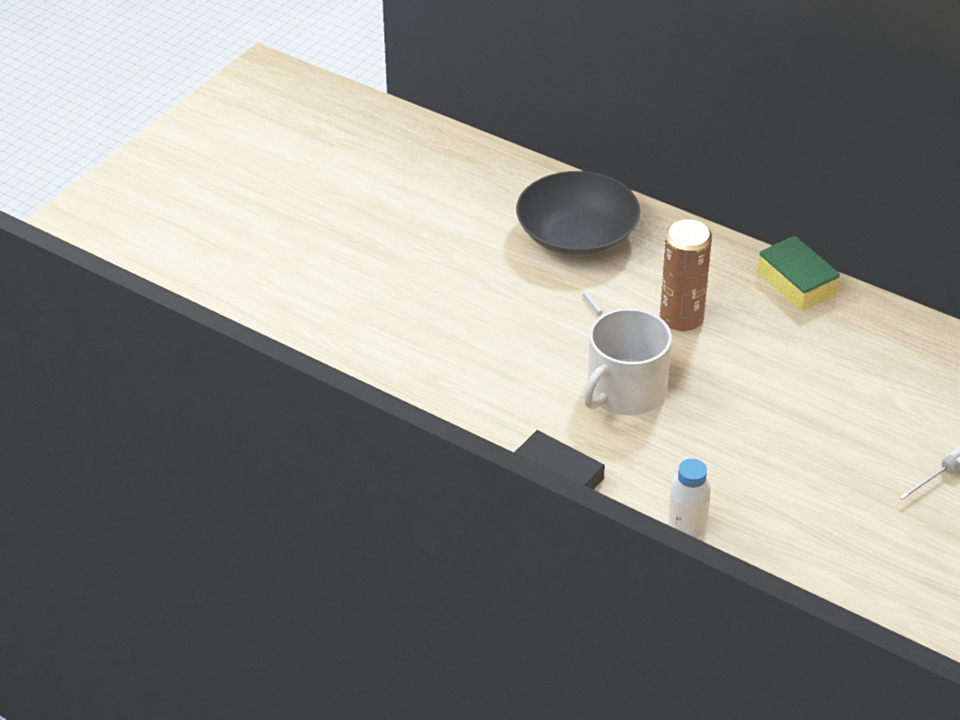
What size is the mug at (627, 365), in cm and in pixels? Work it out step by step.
Actual size ≈ 12.2 cm
Endpoints: (623, 414), (633, 309)
Apparent size = √((633 - 623)² + (414 - 309)²) = 105 px
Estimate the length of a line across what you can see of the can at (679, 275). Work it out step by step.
Actual size ≈ 5.1 cm
Endpoints: (663, 274), (707, 277)
Apparent size = √((707 - 663)² + (277 - 274)²) = 44 px
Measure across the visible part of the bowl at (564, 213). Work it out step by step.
Actual size ≈ 15.2 cm
Endpoints: (516, 213), (639, 213)
Apparent size = 639 - 516 = 123 px
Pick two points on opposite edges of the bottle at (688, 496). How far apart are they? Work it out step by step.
Actual size ≈ 4.2 cm
Endpoints: (670, 495), (709, 499)
Apparent size = √((709 - 670)² + (499 - 495)²) = 39 px
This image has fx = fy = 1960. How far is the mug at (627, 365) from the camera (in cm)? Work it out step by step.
Distance = focal length × actual size / apparent size = 1960 × 12.2 / 105 = 227.7 cm
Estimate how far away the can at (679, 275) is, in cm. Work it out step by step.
Distance = focal length × actual size / apparent size = 1960 × 5.1 / 44 = 227.2 cm
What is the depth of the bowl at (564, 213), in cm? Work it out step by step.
Distance = focal length × actual size / apparent size = 1960 × 15.2 / 123 = 242.2 cm
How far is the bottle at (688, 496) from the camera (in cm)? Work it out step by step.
Distance = focal length × actual size / apparent size = 1960 × 4.2 / 39 = 211.1 cm
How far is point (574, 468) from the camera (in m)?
2.122
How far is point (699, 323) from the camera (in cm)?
231.1
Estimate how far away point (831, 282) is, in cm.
233.6
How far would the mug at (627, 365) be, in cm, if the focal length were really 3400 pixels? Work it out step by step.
Distance = focal length × actual size / apparent size = 3400 × 12.2 / 105 = 395.0 cm
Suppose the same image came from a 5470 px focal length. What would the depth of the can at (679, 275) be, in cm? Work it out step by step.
Distance = focal length × actual size / apparent size = 5470 × 5.1 / 44 = 634.0 cm
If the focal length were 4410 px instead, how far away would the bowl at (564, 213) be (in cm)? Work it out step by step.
Distance = focal length × actual size / apparent size = 4410 × 15.2 / 123 = 545.0 cm
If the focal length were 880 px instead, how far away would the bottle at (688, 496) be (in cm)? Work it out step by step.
Distance = focal length × actual size / apparent size = 880 × 4.2 / 39 = 94.8 cm
